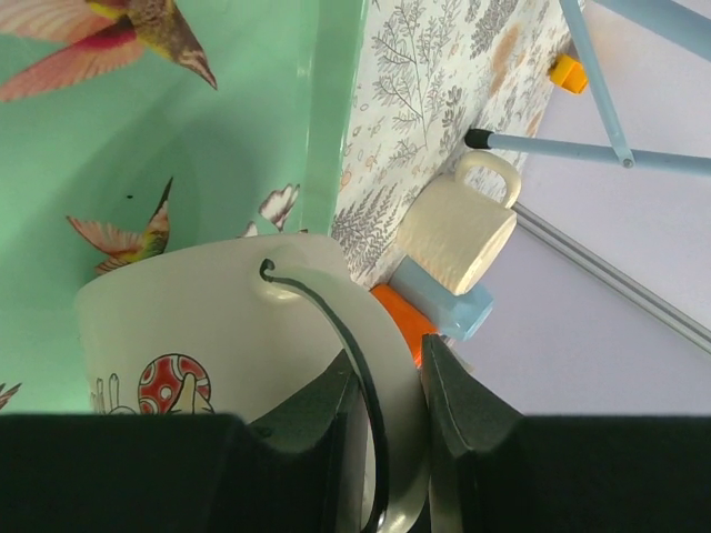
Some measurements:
[request] If I add a logo on one half, which half keeps it off the part of the green tray seen at 77,150, left or right?
[reply] right
[request] Suppose a hand presses on the camera-view left side of the mug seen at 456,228 and shoves it sideways; will the mug go toward the gripper or away from the gripper?
[reply] away from the gripper
